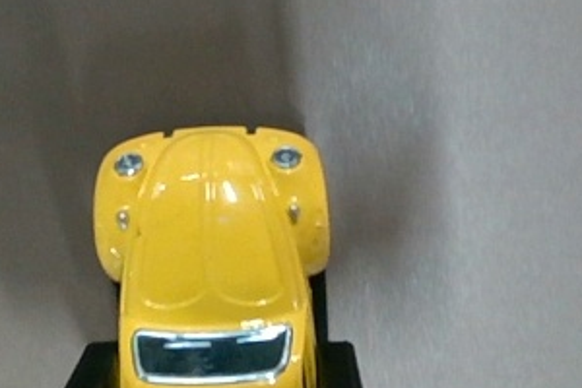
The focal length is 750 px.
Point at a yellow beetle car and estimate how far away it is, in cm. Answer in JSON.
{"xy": [208, 373], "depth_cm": 12.2}
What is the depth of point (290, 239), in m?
0.13
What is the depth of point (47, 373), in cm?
16.5
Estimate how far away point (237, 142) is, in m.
0.14
